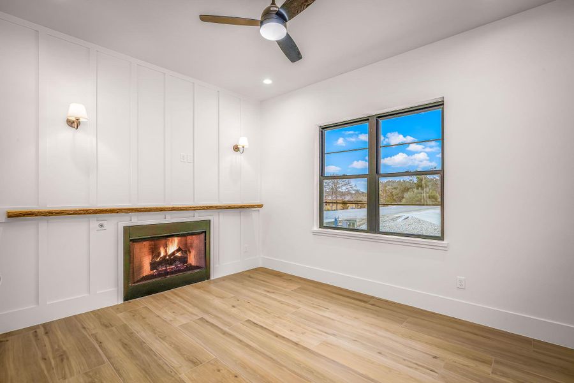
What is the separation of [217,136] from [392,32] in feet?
8.74

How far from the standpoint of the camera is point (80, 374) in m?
1.96

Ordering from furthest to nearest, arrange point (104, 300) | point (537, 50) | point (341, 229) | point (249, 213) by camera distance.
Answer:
point (249, 213)
point (341, 229)
point (104, 300)
point (537, 50)

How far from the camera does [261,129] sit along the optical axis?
490cm

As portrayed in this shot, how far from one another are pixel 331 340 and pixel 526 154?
2.40 m

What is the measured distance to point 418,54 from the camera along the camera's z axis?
124 inches

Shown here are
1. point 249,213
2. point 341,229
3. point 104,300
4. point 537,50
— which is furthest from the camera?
point 249,213

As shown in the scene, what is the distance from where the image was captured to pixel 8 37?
2586mm

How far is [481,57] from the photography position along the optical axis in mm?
2752

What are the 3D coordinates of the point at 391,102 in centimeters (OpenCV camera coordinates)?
(126, -107, 336)

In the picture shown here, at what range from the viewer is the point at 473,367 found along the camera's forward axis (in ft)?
6.72

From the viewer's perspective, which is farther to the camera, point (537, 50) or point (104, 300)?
point (104, 300)

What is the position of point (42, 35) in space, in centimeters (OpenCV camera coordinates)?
(-240, -153, 275)

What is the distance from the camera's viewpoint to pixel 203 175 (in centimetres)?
408

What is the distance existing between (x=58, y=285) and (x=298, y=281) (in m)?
2.76

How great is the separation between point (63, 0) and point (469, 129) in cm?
387

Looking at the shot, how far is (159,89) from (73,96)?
955mm

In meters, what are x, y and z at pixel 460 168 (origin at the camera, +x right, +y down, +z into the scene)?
(1.78, -0.24, 2.87)

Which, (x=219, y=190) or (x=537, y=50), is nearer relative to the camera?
(x=537, y=50)

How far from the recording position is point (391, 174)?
341 centimetres

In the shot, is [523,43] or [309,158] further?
[309,158]

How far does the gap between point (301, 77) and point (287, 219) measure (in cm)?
213

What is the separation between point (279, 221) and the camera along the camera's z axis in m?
4.61
